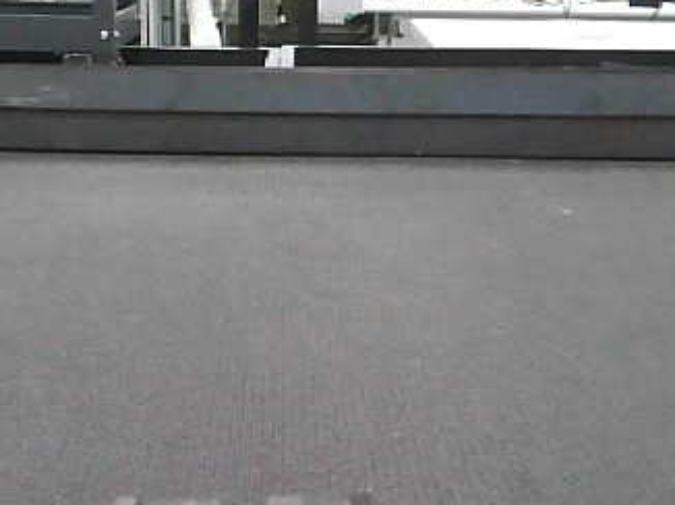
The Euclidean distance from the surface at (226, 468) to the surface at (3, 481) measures 9.3 cm.
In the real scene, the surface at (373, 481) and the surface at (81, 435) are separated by 13.2 cm, point to point.
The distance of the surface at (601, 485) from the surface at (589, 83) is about 59.3 cm.
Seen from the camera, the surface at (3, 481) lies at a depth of 40.8 cm.
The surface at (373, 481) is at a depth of 42.3 cm.
